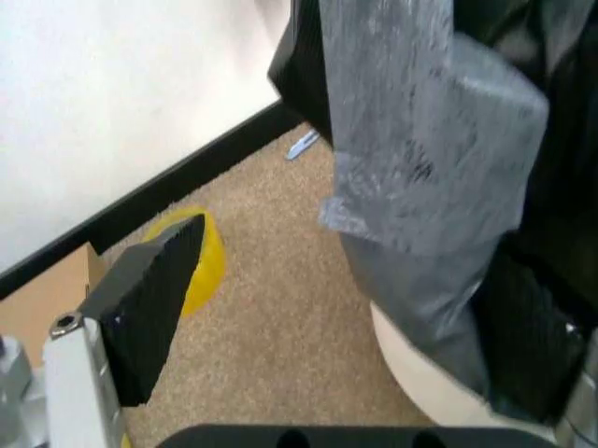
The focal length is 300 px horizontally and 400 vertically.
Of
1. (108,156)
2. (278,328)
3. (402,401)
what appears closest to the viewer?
(402,401)

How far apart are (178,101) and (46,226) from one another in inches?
9.59

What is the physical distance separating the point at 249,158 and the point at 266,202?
10.6cm

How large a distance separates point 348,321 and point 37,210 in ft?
1.501

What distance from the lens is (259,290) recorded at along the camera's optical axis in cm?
40.3

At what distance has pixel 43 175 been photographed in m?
0.426

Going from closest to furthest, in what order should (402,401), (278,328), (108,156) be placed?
(402,401), (278,328), (108,156)

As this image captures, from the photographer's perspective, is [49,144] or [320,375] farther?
[49,144]

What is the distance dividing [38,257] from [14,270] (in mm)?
33

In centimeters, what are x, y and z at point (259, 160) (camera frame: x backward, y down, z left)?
(-55.5, -9.1, 6.8)

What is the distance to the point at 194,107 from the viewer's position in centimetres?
49.0

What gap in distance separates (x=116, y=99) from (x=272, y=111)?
0.247 metres

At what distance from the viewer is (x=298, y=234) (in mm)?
442

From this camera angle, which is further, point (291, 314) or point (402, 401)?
point (291, 314)

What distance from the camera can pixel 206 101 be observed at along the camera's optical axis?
1.620 ft

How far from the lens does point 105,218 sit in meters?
0.489

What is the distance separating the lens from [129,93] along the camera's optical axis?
17.17 inches

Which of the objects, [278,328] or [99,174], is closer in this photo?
[278,328]

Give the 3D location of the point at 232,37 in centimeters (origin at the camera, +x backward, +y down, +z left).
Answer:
(-47.2, -22.1, 10.0)

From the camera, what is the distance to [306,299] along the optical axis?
0.382 m

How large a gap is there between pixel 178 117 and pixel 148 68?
68 mm

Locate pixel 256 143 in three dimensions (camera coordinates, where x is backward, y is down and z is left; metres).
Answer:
(-0.565, -0.116, 0.074)

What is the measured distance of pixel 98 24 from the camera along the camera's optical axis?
38.7 cm
